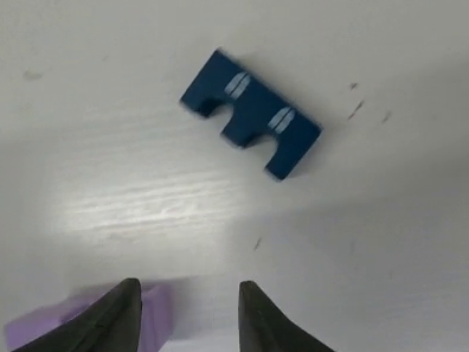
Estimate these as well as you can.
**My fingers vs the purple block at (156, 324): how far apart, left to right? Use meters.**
Left 0.019 meters.

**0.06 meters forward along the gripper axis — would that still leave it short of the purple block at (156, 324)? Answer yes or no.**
No.

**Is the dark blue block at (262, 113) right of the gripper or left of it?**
Right.

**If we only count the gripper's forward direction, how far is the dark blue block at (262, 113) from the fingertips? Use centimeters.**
8.9 centimeters.

